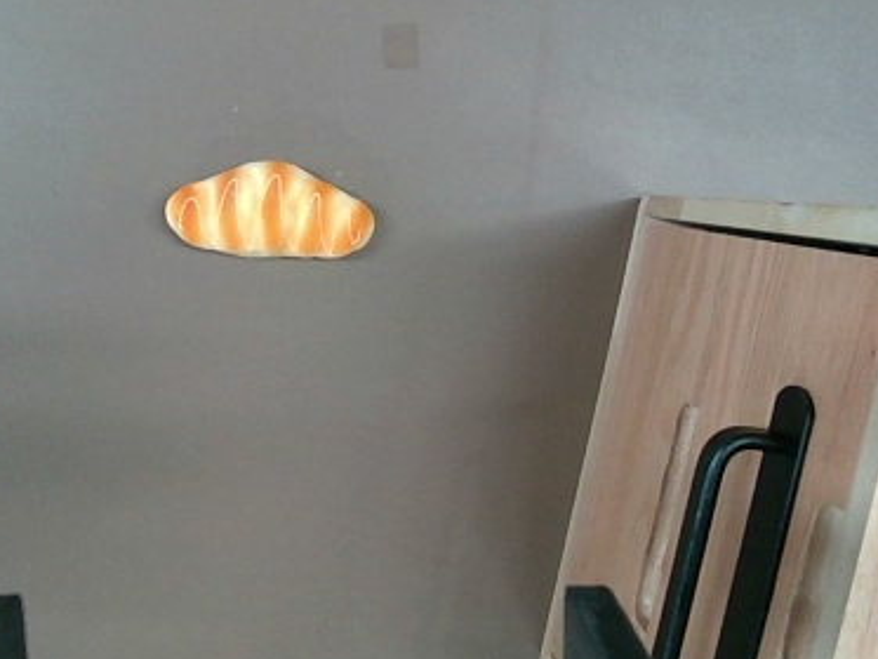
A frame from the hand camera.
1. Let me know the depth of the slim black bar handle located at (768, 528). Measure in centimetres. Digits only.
37.3
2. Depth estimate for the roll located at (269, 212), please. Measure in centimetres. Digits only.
58.5
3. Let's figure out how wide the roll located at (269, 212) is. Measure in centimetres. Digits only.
6.2
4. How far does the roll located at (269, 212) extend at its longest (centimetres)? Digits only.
13.5
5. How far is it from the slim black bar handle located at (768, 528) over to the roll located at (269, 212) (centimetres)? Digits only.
34.1
